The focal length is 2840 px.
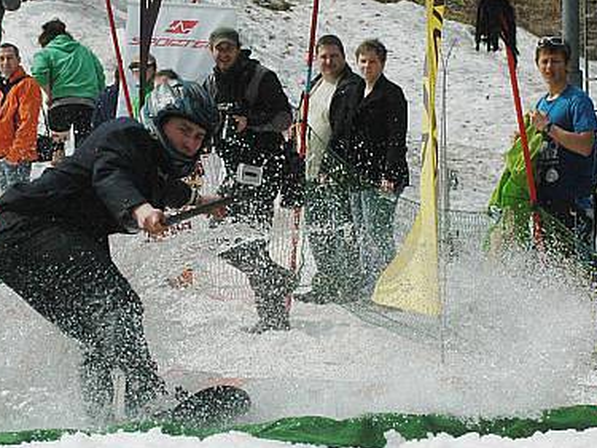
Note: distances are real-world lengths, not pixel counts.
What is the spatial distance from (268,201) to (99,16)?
16657 millimetres

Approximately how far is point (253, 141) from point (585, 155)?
7.53 feet

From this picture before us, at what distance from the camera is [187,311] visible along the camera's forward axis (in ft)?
48.0

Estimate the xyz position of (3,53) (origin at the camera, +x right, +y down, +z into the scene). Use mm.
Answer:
(-2165, -1253, 20869)

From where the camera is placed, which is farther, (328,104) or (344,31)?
(344,31)

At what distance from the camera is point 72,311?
10.7m

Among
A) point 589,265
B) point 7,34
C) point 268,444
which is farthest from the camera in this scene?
point 7,34

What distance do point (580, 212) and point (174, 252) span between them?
2.49 meters

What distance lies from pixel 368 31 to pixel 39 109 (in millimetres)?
17668

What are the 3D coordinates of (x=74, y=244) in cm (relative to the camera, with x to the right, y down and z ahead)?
(-85, 8, 1071)

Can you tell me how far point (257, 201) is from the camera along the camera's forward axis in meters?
15.1

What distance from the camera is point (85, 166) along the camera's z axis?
431 inches

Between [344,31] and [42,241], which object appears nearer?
[42,241]

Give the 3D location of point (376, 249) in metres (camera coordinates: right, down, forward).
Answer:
(0.43, 0.14, 15.73)

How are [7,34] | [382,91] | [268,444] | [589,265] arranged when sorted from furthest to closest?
[7,34]
[382,91]
[589,265]
[268,444]

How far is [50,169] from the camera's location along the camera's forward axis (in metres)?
11.2

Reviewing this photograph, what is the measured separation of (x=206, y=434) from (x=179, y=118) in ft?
6.24

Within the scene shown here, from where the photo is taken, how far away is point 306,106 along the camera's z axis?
18.2 m

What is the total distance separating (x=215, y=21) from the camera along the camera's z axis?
23.0 meters

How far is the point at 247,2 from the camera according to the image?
37951 mm

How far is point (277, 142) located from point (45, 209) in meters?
6.10

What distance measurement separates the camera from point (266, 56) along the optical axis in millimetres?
34225
